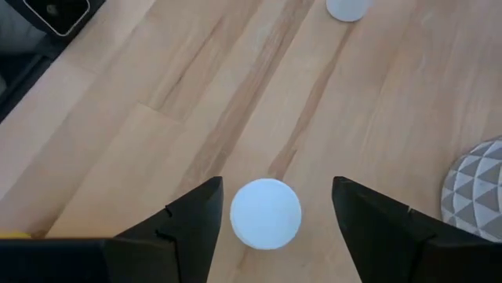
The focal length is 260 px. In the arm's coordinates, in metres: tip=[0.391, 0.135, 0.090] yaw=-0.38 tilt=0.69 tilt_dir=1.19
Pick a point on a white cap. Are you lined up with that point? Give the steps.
White cap: at (265, 208)
Going straight down, the gripper lands at: (272, 194)
Error right in the image ≈ -0.005 m
Error up in the image ≈ -0.007 m
Image right, in the arm's axes = (cos(yaw), sin(yaw)) = (cos(-0.38), sin(-0.38)) = (0.929, -0.371)
Image up, in the arm's axes = (-sin(yaw), cos(yaw)) = (0.371, 0.929)
Move = error right × image right + error up × image up = -0.005 × (0.929, -0.371) + (-0.007) × (0.371, 0.929) = (-0.007, -0.005) m
Goal = tip + move = (0.391, 0.135) + (-0.007, -0.005) = (0.384, 0.130) m
Length of the move = √((-0.007)² + (-0.005)²) = 0.009 m
Lined up (within 0.02 m)? 0.009 < 0.02, so yes
